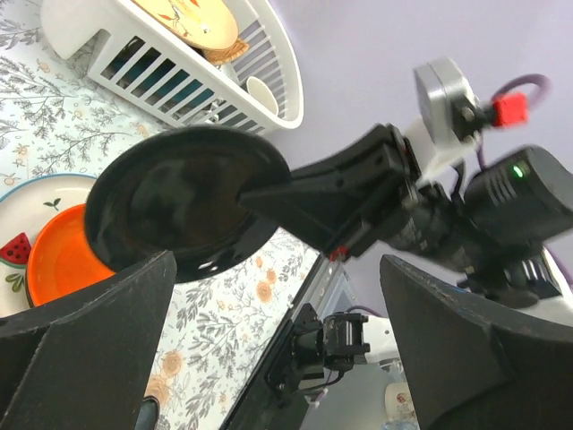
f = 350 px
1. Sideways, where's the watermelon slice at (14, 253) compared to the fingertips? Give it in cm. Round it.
Left: 26 centimeters.
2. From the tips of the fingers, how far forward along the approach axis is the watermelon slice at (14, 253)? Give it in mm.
~107 millimeters.
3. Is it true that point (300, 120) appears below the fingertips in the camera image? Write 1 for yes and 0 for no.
0.
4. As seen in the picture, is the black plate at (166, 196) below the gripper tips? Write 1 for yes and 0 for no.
0.
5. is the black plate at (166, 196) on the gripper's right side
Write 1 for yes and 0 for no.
0
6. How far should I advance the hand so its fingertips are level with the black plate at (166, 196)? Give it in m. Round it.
~0.08 meters.
